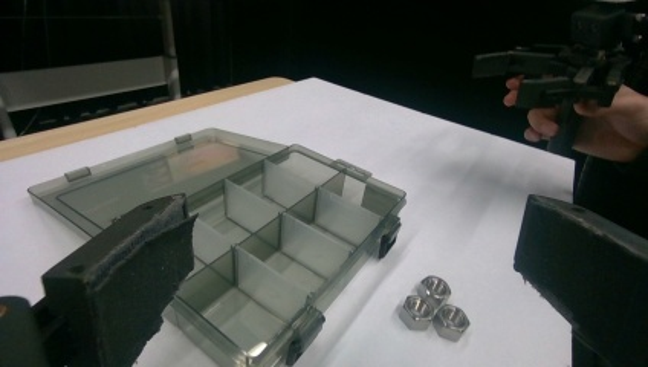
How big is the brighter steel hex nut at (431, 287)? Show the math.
Actual size: about 2.2 cm
Edges: (422, 280), (446, 300)
Size in pixels = sqrt((446 - 422)^2 + (300 - 280)^2) = 31 px
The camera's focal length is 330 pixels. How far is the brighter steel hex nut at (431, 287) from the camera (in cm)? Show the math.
Distance = focal length * actual size / size in pixels = 330 * 2.2 / 31 = 23.4 cm
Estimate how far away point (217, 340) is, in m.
0.165
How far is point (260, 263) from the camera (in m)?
0.206
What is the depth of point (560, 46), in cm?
35.4
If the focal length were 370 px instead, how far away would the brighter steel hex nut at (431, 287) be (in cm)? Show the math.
Distance = focal length * actual size / size in pixels = 370 * 2.2 / 31 = 26.3 cm
